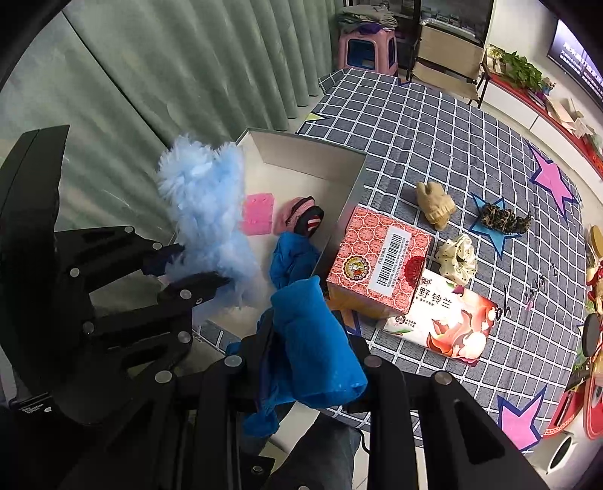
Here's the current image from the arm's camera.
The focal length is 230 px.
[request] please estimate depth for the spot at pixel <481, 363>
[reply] 26.3 cm
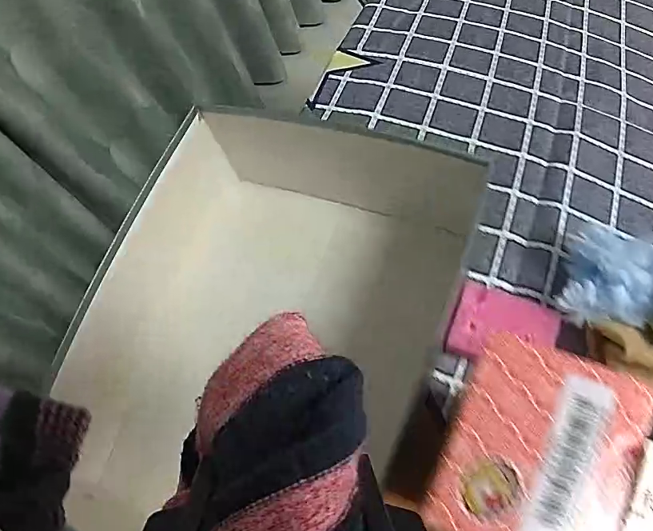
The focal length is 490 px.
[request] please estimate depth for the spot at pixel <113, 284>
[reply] 29.5 cm
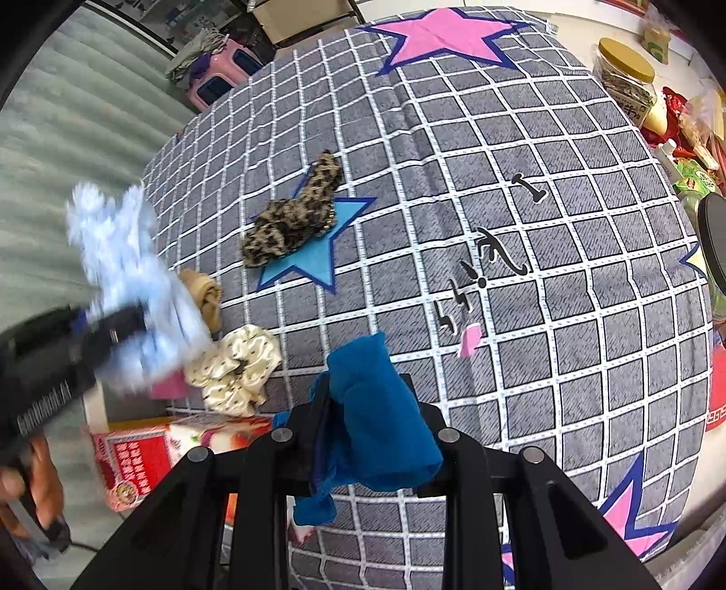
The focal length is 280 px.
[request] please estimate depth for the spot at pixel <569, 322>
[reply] 15.8 cm
